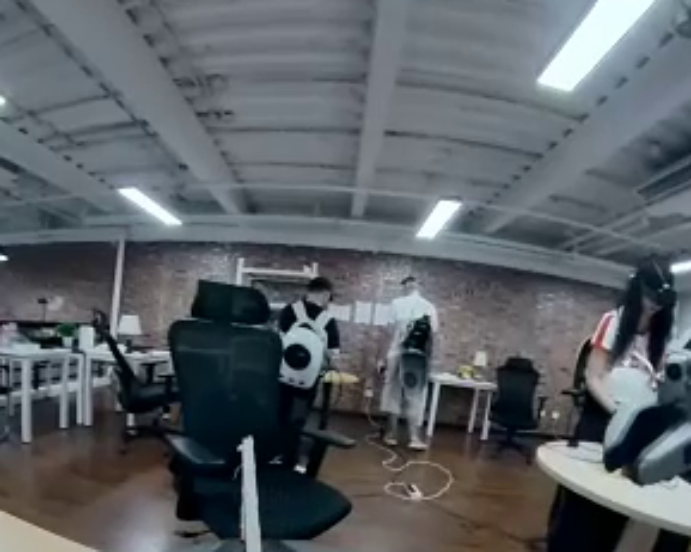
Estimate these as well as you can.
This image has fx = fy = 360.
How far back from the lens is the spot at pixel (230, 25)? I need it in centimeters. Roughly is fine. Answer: Approx. 204 centimeters.
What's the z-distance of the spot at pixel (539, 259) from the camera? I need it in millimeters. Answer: Approx. 4694 millimeters.
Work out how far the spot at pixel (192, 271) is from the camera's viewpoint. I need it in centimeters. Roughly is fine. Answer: Approx. 457 centimeters.
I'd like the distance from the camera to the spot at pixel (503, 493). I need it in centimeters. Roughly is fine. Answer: Approx. 247 centimeters.
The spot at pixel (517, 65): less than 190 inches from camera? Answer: Yes.
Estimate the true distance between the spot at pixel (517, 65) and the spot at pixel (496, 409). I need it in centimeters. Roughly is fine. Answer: Approx. 316 centimeters.
